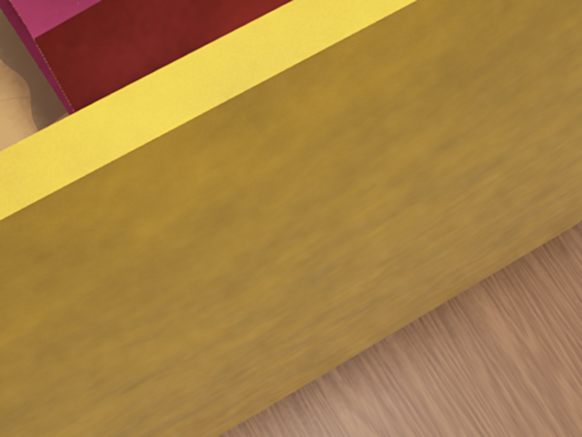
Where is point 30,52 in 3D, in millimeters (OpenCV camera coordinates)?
(-224, -143, 765)

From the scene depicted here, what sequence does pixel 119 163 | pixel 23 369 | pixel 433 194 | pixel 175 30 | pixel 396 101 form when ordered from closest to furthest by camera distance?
pixel 119 163 → pixel 396 101 → pixel 23 369 → pixel 175 30 → pixel 433 194

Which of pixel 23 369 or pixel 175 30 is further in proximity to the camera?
pixel 175 30

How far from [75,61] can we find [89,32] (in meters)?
0.024

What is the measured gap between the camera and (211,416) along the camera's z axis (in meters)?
1.054

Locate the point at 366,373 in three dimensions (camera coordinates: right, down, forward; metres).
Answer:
(0.118, 0.241, 1.380)

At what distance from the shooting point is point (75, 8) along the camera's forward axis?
469 mm

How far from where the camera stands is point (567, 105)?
570 millimetres

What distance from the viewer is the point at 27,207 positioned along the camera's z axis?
10.64 inches

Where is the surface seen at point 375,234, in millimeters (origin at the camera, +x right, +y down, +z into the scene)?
(57, 11, 605)

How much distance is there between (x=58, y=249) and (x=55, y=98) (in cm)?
47.4

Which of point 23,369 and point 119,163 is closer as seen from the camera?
point 119,163

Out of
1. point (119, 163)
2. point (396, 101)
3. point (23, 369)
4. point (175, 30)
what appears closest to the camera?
point (119, 163)

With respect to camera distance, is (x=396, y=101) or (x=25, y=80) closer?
(x=396, y=101)

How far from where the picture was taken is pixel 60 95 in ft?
2.474

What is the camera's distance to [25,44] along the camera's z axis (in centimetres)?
76.8

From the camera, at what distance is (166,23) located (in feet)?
1.738

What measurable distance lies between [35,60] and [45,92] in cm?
2.9

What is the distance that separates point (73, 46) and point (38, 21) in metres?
0.029

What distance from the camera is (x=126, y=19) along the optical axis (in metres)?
0.500

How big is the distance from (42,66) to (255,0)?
0.884 ft

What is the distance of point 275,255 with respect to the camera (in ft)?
1.644

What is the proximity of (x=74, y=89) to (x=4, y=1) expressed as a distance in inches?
11.76
